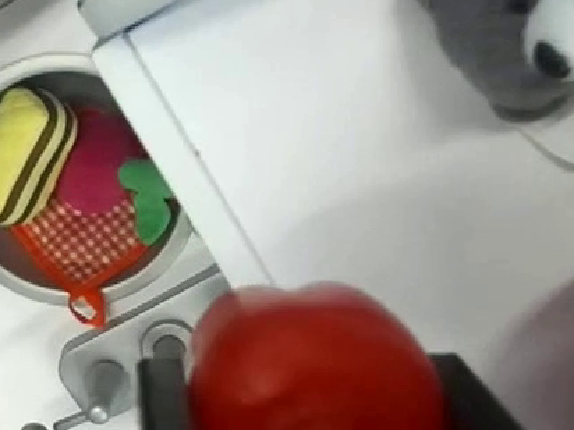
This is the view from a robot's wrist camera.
1. Which one's nearer, the spot at pixel x=2, y=96 or the spot at pixel x=291, y=334?
spot at pixel x=291, y=334
2. checking depth order, the spot at pixel x=541, y=45 or the spot at pixel x=308, y=413 nearer the camera?
spot at pixel x=308, y=413
3. which of the spot at pixel x=381, y=25 and the spot at pixel x=534, y=46 does the camera see from farther away
spot at pixel x=381, y=25
4. Is the spot at pixel x=445, y=102 more than 51 cm from where the picture was taken?
no
5. Checking: how far is the spot at pixel x=381, y=25 from the spot at pixel x=534, y=46 (centimetres)? Leave out the unit.
5
6. How much is the distance from the spot at pixel x=291, y=334 to the spot at pixel x=541, y=45 (centimetres)? Leave out the unit.
8
